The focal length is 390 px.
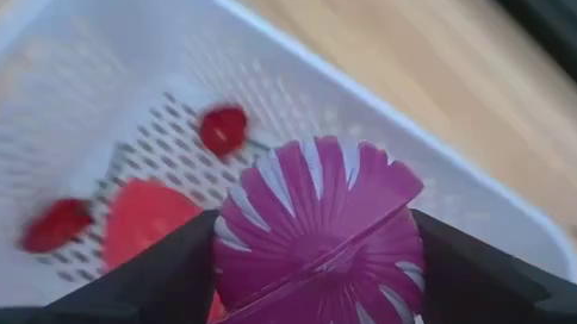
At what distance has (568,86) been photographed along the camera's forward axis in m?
0.240

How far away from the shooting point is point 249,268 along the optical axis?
83mm

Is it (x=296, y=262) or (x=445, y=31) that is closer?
(x=296, y=262)

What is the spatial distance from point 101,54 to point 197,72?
45mm

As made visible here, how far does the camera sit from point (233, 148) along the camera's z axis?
196 millimetres

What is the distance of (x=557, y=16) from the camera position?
0.751 ft

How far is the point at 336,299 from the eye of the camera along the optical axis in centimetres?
8.0

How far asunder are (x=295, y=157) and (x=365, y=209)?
0.020 m

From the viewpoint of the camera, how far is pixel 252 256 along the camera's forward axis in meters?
0.084

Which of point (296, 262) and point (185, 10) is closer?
point (296, 262)

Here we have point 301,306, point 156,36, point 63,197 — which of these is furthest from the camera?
point 63,197

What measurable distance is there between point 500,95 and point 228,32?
175 mm

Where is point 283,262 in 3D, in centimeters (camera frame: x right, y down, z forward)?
(-0.1, 2.1, 8.2)

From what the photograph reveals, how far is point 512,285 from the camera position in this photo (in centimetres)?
6.6

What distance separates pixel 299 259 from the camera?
0.082 m

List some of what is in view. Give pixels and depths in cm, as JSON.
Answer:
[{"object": "white basket", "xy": [6, 94], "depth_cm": 12.5}]

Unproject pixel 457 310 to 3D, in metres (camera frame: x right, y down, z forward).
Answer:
(0.034, 0.030, 0.079)
